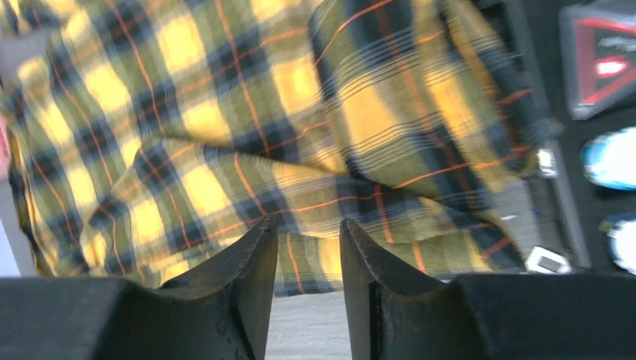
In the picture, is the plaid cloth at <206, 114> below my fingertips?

No.

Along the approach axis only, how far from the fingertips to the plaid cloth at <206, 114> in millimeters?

216 mm.

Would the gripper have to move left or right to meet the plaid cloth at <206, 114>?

Left.

